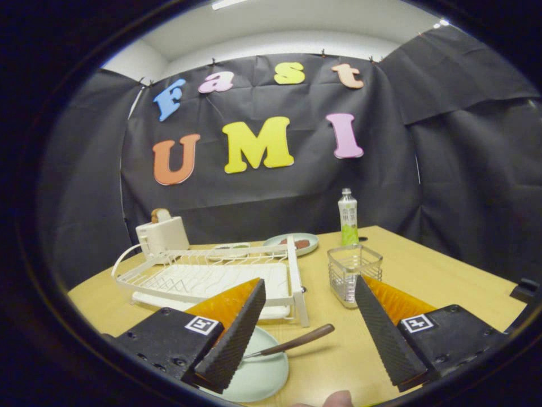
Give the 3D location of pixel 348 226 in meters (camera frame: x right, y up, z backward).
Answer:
(0.242, -0.083, -0.531)

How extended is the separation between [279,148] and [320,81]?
0.61m

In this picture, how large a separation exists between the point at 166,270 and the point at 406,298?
60.4 centimetres

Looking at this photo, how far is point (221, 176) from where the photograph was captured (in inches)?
35.51

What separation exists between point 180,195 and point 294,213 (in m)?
0.62

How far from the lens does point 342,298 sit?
0.26 metres

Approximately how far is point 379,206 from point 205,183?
93.0 cm

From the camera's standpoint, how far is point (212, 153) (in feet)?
2.95

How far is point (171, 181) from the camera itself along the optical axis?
0.89 metres

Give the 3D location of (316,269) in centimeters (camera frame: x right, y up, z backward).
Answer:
(11.0, -19.7, -42.9)

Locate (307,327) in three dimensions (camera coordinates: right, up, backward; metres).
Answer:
(0.043, -0.220, -0.214)

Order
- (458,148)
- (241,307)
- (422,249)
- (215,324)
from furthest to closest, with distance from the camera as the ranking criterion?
(458,148)
(422,249)
(241,307)
(215,324)

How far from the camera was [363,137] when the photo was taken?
2.780 feet

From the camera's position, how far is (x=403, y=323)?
49 mm

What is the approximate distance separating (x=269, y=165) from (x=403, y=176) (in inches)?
29.41

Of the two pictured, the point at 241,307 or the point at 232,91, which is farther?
the point at 232,91

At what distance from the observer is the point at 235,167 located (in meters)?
0.90

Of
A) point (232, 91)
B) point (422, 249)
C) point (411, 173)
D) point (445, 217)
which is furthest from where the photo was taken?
point (232, 91)

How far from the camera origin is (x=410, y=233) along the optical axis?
2.660ft

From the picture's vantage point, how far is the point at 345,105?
85.5cm

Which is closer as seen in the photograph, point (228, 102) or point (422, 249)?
point (422, 249)

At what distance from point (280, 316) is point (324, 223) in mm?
692

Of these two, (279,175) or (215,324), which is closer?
(215,324)
